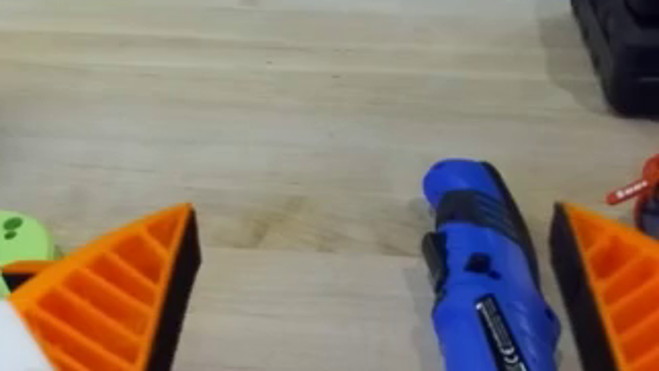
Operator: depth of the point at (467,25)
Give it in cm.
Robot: approximately 58.9 centimeters
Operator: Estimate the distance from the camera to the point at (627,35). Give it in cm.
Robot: approximately 45.5 centimeters
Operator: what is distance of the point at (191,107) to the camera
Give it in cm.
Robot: approximately 51.3 centimeters
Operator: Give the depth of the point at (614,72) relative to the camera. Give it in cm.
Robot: approximately 47.1 centimeters
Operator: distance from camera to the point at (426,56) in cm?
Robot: approximately 55.5 centimeters
